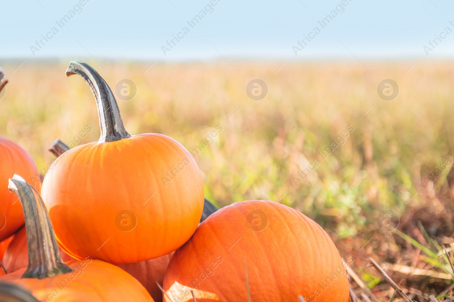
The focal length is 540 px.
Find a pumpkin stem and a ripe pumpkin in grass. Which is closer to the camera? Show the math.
Pumpkin stem: at (38, 233), depth: about 53.9 cm
Ripe pumpkin in grass: at (122, 190), depth: about 60.3 cm
Depths: 53.9 < 60.3
Answer: pumpkin stem
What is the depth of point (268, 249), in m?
0.627
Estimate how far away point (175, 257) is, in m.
0.676
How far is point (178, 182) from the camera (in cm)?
62.8
